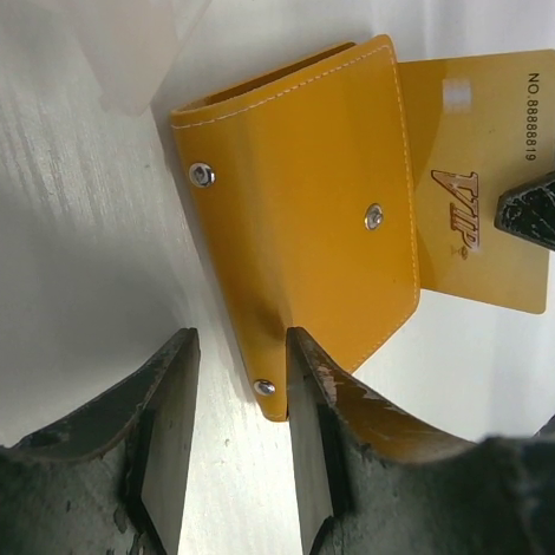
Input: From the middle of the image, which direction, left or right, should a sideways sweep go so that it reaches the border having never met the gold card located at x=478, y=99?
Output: Left.
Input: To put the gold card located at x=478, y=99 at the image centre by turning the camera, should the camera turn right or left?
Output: Right.
